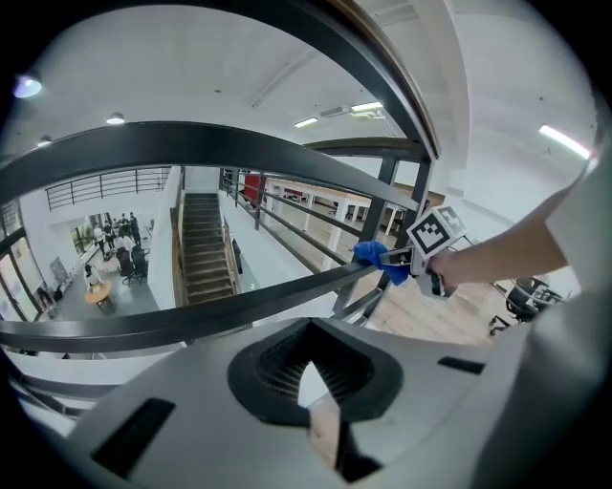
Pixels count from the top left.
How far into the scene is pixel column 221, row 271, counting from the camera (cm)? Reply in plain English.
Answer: From the viewpoint of this photo, pixel column 221, row 271 is 360 centimetres away.
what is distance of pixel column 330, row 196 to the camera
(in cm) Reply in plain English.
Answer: Pixel column 330, row 196 appears at a camera distance of 105 centimetres.
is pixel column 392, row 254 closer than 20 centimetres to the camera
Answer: No
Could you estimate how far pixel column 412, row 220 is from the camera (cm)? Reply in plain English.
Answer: Seen from the camera, pixel column 412, row 220 lies at a depth of 44 centimetres.
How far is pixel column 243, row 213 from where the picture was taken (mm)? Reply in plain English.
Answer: Relative to the camera, pixel column 243, row 213 sits at a depth of 2384 millimetres.
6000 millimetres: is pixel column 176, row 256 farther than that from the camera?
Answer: No
